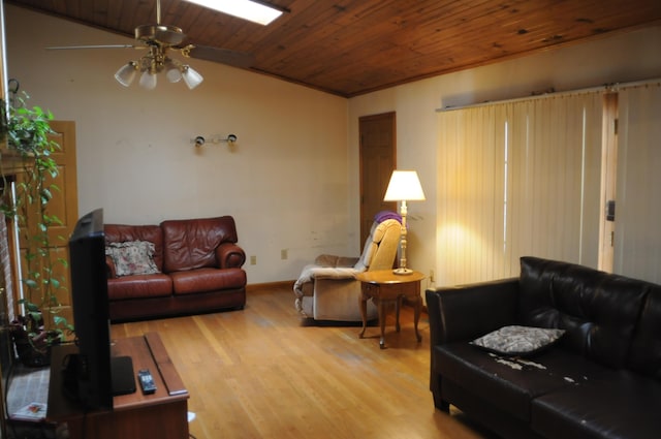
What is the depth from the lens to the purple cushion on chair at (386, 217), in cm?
499.2
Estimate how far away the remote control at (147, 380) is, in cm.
204.9
